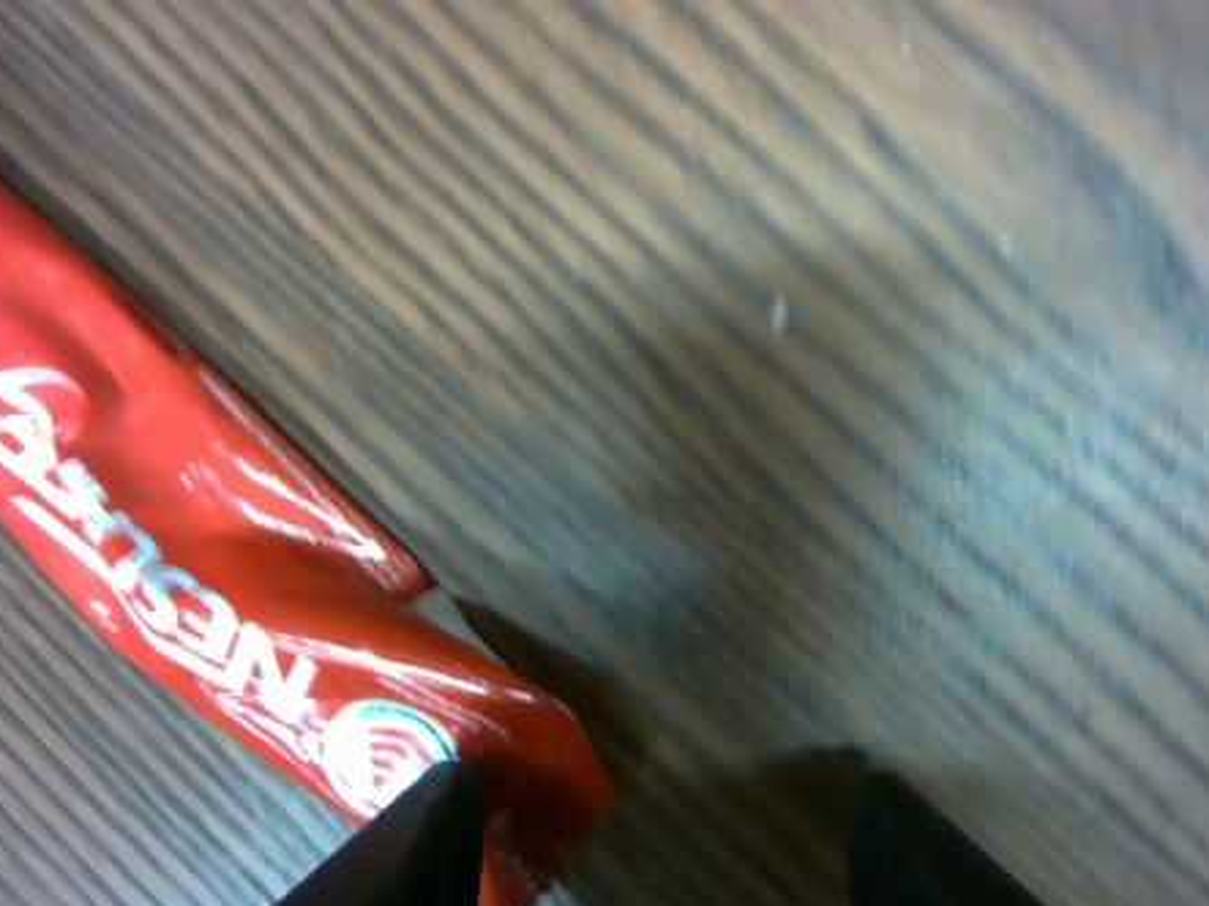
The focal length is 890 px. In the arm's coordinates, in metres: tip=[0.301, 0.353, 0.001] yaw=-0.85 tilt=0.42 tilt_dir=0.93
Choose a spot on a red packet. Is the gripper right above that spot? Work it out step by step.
Red packet: pixel (208, 549)
Spot straight below the gripper: (674, 793)
Gap right in the image ≈ -0.056 m
Gap up in the image ≈ 0.027 m
Image right, in the arm's axes = (cos(yaw), sin(yaw)) = (cos(-0.85), sin(-0.85)) = (0.660, -0.751)
Image up, in the arm's axes = (-sin(yaw), cos(yaw)) = (0.751, 0.660)
Move = gap right × image right + gap up × image up = -0.056 × (0.660, -0.751) + 0.027 × (0.751, 0.660) = (-0.017, 0.060) m
New position = tip + move = (0.301, 0.353) + (-0.017, 0.060) = (0.284, 0.413) m
Length of the move = √((-0.017)² + 0.060²) = 0.062 m
Lined up (within 0.02 m)? 0.062 ≥ 0.02, so no
